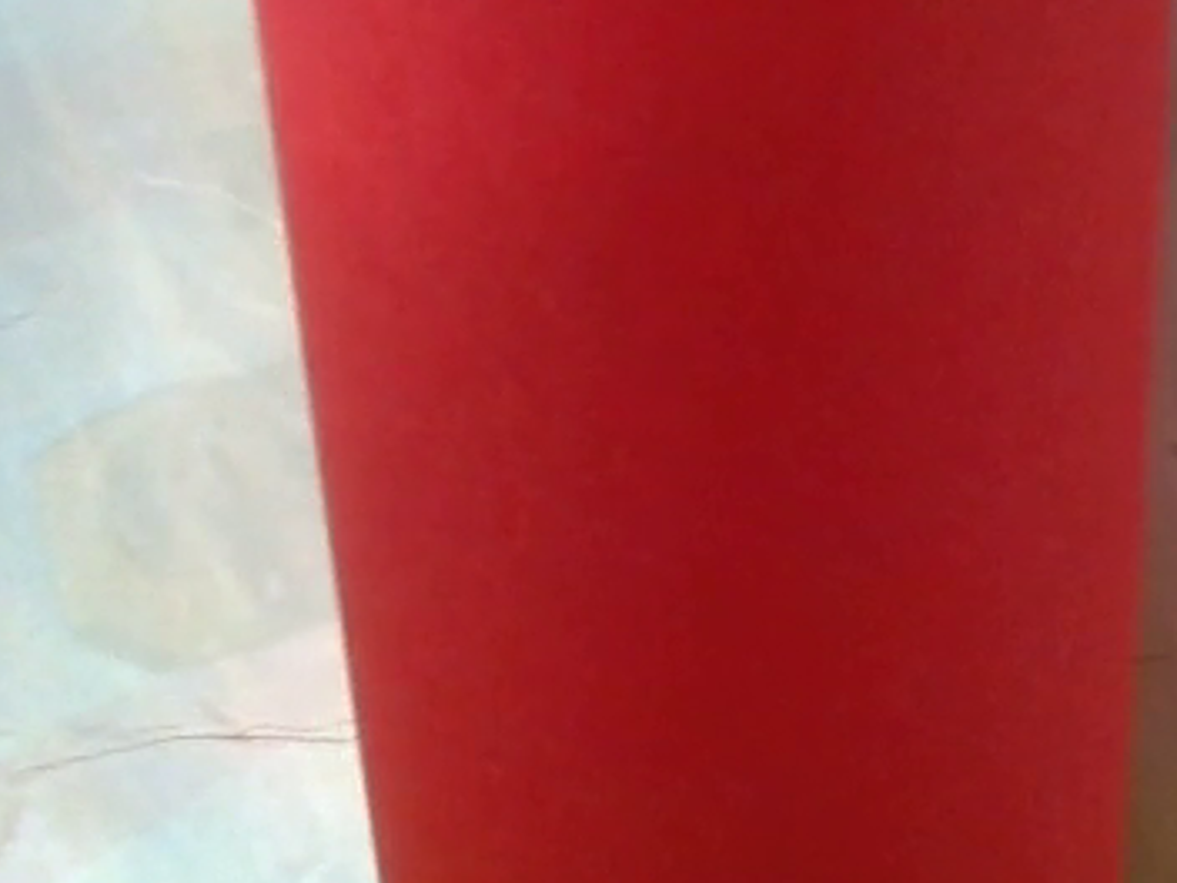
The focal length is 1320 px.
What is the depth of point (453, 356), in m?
0.051
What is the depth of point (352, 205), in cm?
5.1
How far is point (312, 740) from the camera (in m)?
0.146
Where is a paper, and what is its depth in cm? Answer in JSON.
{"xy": [710, 466], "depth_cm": 5.1}
